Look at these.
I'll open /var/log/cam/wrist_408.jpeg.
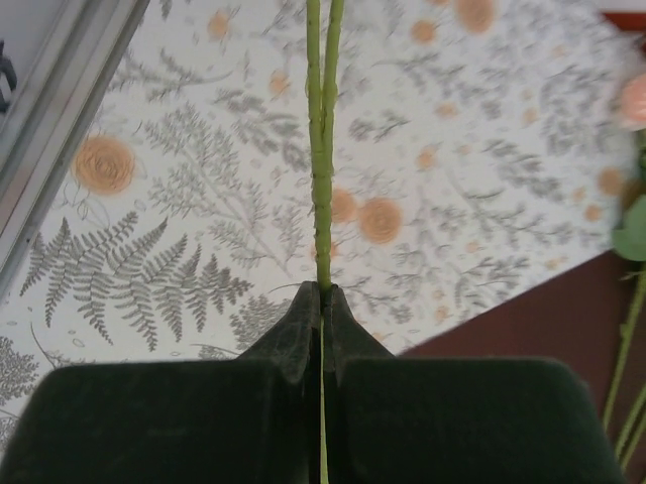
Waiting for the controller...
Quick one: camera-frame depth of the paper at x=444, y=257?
361mm.
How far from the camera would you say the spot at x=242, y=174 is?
305mm.
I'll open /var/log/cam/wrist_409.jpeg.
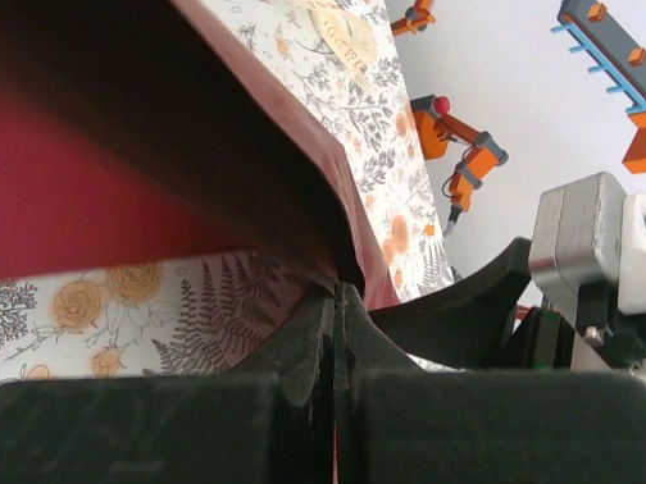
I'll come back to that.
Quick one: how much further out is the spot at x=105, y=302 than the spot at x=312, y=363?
216mm.
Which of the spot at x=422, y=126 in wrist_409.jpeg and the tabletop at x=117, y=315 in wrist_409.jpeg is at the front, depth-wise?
The tabletop at x=117, y=315 in wrist_409.jpeg.
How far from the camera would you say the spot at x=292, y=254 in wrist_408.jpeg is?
322mm.
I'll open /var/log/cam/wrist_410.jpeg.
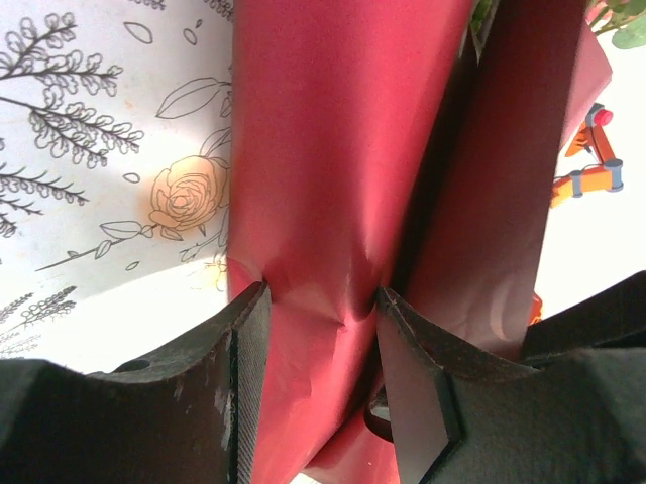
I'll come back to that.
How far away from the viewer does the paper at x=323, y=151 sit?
106mm.
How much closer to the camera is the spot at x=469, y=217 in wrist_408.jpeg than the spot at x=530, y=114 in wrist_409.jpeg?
302mm.
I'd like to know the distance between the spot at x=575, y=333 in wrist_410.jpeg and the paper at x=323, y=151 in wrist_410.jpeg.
125mm.
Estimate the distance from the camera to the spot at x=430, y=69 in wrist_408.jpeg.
337mm.
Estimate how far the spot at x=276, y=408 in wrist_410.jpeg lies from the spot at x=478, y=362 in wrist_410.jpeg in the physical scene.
127mm.
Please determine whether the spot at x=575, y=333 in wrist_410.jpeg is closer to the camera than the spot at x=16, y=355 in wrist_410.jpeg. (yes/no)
No.
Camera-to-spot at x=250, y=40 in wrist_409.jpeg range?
421mm.
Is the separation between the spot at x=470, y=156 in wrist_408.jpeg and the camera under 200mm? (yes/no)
No.
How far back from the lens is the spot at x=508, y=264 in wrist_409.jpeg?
215mm.
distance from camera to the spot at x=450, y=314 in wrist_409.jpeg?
243mm.
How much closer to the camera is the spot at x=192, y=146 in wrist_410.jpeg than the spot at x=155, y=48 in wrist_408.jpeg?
161mm.
